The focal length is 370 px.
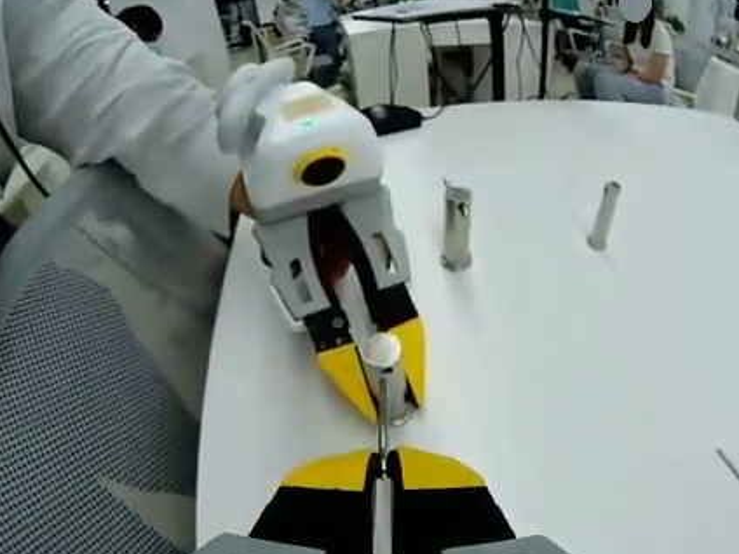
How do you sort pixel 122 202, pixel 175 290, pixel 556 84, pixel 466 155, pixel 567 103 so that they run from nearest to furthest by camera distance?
1. pixel 122 202
2. pixel 175 290
3. pixel 466 155
4. pixel 567 103
5. pixel 556 84

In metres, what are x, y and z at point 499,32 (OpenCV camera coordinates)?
(0.315, -0.601, 0.716)

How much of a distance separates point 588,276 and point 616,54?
2.380 m

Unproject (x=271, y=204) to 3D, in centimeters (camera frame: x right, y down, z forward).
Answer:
(-4.8, -3.6, 17.4)

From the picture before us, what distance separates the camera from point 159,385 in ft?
0.821

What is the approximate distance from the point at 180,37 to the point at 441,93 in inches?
126.59

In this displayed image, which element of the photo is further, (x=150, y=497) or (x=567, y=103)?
(x=567, y=103)

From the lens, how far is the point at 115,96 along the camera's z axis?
0.221 m

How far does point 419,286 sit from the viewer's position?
0.916 ft

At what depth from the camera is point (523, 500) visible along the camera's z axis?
156 millimetres

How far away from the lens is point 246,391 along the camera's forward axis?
23.1 centimetres

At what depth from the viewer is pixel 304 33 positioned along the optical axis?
3156 mm

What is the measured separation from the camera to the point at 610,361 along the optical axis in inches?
8.03

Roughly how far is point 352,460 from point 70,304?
0.777 feet

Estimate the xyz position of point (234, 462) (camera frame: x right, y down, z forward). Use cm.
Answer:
(-8.3, 11.3, 19.4)

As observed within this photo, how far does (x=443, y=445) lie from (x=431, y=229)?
0.196m

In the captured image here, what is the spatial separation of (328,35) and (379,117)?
307.3cm

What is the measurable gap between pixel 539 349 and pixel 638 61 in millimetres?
2247

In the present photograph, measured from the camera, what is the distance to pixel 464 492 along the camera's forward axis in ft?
0.251

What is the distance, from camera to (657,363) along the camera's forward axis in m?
0.193

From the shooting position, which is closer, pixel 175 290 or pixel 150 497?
pixel 150 497

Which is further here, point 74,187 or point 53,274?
point 74,187

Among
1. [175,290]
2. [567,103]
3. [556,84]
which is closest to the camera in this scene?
[175,290]
